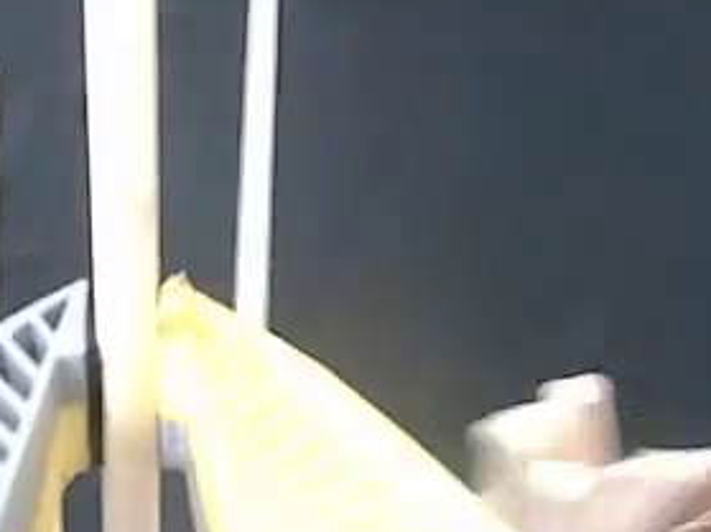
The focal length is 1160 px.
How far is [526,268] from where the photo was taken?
382 mm

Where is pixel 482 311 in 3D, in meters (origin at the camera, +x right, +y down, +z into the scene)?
(0.039, 0.014, 0.374)

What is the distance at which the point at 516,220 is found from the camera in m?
0.388

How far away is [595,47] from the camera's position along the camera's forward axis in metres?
0.419

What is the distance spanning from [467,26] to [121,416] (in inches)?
12.20

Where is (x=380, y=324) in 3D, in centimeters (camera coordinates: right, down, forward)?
(0.7, 1.8, 36.6)

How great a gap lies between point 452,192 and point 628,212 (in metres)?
0.057

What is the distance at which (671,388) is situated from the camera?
376 mm

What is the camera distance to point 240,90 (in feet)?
1.276

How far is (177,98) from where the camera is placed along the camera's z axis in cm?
38.4

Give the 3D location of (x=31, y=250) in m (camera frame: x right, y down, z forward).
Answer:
(-0.101, -0.004, 0.355)

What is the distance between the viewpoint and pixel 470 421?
360mm

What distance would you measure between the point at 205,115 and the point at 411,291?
88 millimetres

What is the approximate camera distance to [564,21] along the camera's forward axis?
421 mm

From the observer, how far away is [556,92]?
1.343 ft

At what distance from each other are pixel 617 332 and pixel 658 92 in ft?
0.297
